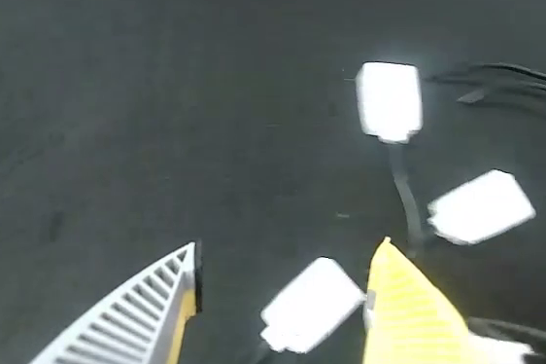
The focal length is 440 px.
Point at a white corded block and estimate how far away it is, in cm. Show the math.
Location: (387, 87)
Endpoints: (389, 63), (389, 142)
Size in the image = 142 - 63 = 79 px
Physical size: about 5.2 cm
Distance = focal length * physical size / size in the image = 440 * 5.2 / 79 = 29.0 cm
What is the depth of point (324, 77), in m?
0.309
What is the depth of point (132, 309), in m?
0.096
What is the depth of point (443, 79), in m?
0.318
